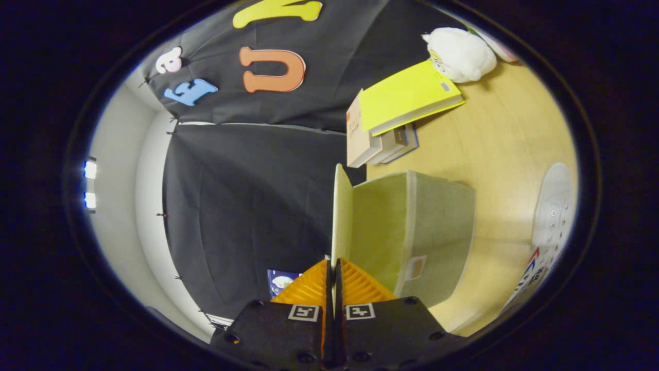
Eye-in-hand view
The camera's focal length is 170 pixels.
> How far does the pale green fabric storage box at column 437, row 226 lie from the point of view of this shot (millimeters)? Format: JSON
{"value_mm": 187}
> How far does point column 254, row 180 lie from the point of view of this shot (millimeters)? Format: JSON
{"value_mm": 894}
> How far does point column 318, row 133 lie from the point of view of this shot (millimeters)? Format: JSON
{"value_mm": 919}
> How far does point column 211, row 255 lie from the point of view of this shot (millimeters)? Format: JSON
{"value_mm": 808}
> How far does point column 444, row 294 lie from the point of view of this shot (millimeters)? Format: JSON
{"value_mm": 188}
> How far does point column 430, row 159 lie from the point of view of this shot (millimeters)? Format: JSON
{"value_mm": 350}
